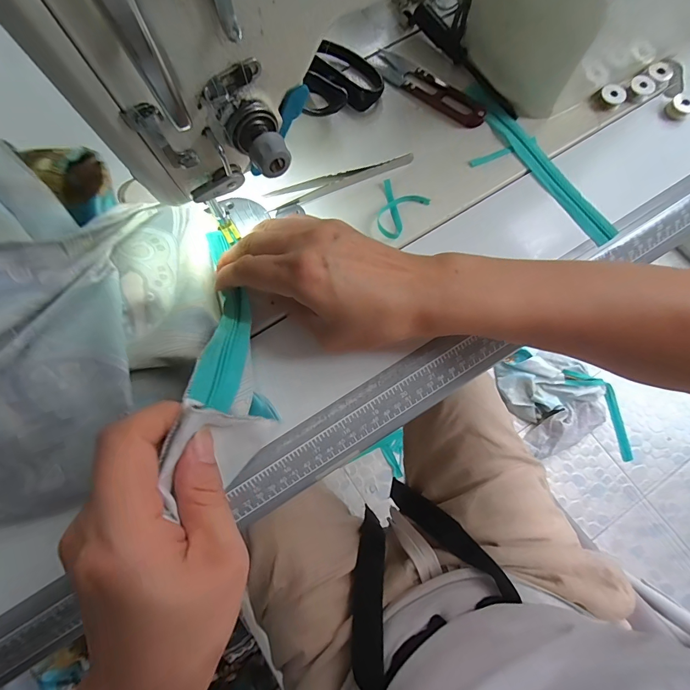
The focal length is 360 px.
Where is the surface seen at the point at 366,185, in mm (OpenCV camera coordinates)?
(18, -134, 299)

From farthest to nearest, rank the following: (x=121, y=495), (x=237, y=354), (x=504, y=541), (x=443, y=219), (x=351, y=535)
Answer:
(x=351, y=535), (x=504, y=541), (x=443, y=219), (x=237, y=354), (x=121, y=495)

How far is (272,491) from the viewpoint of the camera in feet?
0.849

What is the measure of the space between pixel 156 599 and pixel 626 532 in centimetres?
118.6

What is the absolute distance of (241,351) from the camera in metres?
0.215

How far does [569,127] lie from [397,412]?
0.968 feet

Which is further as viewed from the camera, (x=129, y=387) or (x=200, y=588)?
(x=129, y=387)

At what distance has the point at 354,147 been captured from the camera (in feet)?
1.025

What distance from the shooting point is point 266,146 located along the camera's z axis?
159 mm

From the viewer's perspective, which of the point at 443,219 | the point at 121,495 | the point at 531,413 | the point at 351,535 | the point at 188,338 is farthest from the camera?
the point at 531,413

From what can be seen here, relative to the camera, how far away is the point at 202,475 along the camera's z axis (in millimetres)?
174

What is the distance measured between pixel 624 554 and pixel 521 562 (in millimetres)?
800

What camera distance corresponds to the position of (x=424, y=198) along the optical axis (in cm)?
29.4

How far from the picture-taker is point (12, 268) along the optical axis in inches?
8.70

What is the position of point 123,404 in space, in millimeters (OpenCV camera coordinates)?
(-140, 38, 225)

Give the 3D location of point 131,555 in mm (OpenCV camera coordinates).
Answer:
(-80, 78, 132)

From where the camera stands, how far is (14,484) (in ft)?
0.758

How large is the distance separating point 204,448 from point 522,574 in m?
0.367

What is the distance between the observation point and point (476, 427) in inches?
16.66

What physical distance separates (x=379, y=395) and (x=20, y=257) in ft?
0.824

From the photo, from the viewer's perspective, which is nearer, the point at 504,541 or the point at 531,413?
the point at 504,541

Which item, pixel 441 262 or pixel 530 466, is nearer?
pixel 441 262

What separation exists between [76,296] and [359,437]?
0.213 meters
